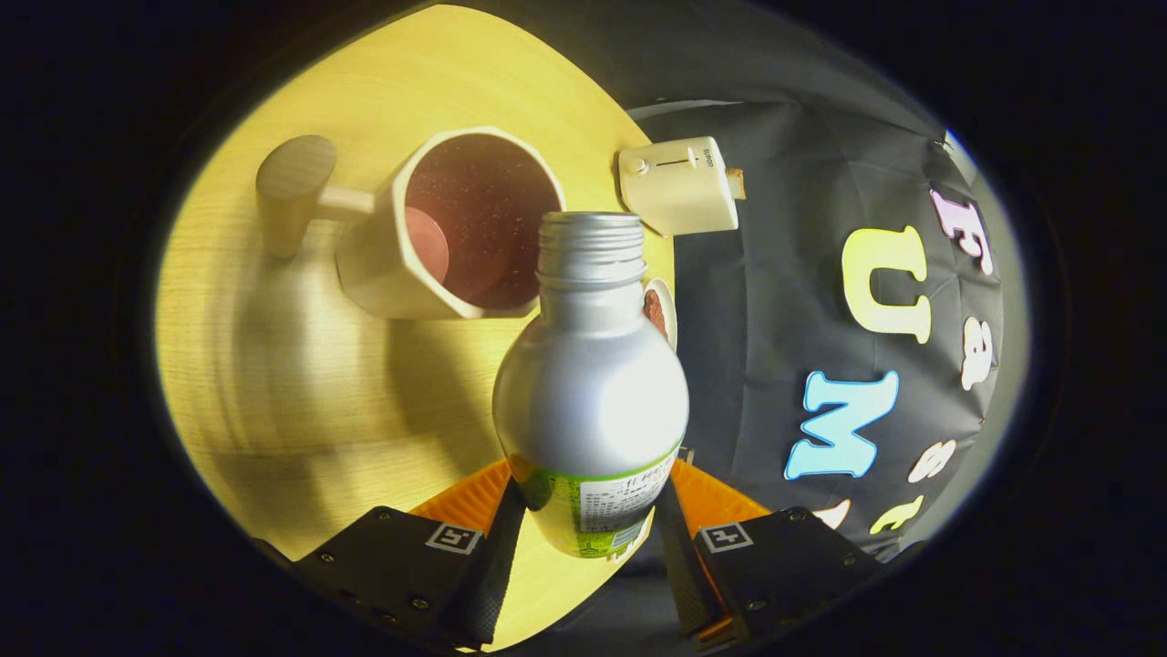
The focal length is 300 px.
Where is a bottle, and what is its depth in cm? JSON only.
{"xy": [589, 381], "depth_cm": 7.2}
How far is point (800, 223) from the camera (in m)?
0.560
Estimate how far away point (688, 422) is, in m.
0.701
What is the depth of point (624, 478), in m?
0.078
